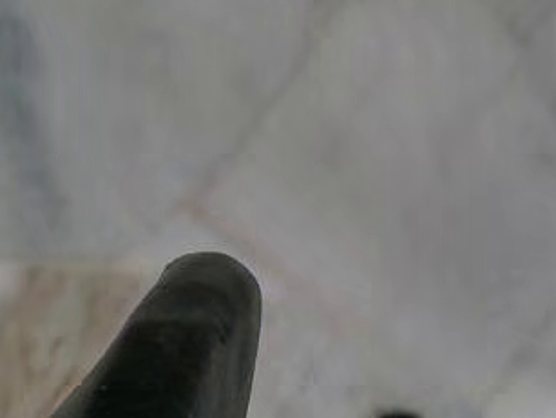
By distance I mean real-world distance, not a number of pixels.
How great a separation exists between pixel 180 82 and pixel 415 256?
0.261 m

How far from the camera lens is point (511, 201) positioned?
2.078ft

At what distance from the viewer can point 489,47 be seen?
64.8cm

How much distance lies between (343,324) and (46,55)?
359 mm

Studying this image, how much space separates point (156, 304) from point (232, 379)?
0.040ft

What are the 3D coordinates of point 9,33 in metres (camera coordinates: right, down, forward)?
(-0.237, -0.156, 0.701)

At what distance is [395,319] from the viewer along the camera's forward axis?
0.635m

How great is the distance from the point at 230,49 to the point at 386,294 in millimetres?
259

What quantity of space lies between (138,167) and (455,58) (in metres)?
0.299

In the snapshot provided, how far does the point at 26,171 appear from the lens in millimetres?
687

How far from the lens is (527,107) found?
63.9 cm

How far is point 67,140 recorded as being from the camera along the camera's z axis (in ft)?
2.245

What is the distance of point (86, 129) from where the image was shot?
0.683 metres

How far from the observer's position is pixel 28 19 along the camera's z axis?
2.297 feet

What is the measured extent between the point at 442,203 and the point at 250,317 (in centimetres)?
56.5

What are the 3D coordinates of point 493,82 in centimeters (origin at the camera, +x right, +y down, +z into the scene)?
(19.3, -11.4, 64.5)

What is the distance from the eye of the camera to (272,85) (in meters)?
0.667

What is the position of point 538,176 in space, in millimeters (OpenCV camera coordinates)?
(232, -29, 633)
